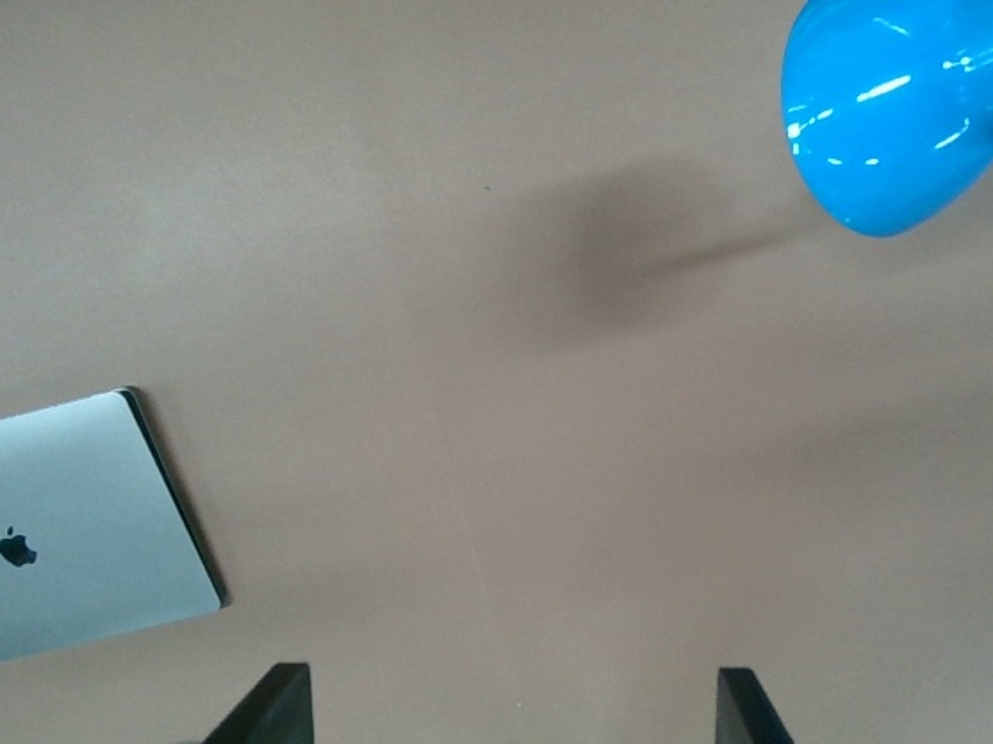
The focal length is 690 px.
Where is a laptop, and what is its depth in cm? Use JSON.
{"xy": [100, 557], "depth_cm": 60.2}
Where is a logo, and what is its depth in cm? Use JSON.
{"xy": [13, 548], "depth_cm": 60.0}
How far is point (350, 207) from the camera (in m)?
0.536
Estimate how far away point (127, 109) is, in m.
0.516
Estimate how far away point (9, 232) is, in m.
0.539
